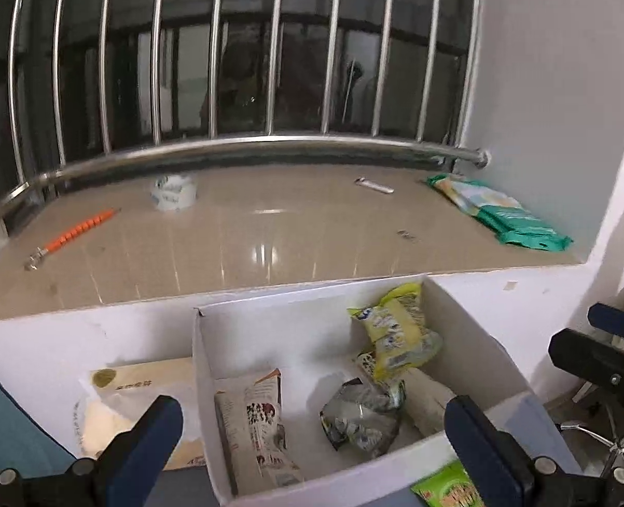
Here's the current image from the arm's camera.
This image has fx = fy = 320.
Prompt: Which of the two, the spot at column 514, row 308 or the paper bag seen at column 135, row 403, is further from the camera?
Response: The spot at column 514, row 308

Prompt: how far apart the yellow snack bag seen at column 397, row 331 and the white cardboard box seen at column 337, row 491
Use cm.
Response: Approx. 18.4 cm

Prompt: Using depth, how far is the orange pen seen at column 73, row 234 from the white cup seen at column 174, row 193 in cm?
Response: Approx. 19.9 cm

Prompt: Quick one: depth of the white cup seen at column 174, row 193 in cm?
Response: Approx. 52.7 cm

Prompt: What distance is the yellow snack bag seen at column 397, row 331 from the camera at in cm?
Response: Approx. 32.6 cm

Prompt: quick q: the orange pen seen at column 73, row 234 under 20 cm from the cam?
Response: No

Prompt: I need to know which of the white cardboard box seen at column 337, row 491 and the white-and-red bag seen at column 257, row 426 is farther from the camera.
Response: The white-and-red bag

